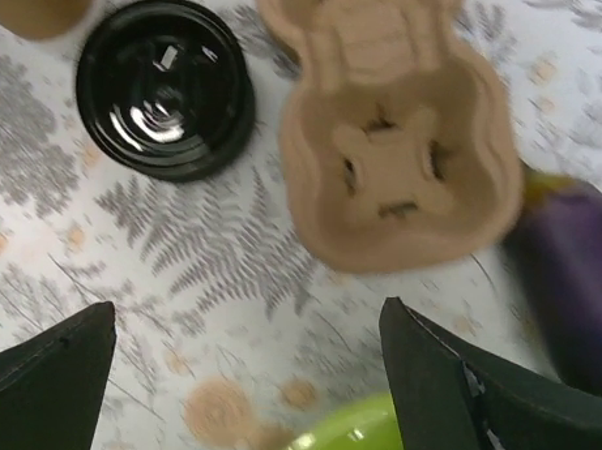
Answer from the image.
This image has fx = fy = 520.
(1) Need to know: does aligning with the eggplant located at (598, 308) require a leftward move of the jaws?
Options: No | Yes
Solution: No
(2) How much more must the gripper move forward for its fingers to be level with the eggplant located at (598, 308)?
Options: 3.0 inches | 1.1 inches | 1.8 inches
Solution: 1.8 inches
